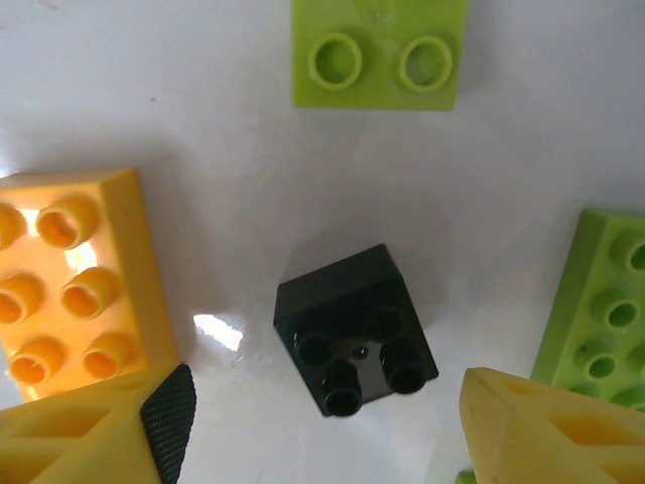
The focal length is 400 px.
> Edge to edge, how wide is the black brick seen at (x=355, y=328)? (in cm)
roughly 3.1 cm
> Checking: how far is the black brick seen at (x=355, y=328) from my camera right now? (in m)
roughly 0.092 m
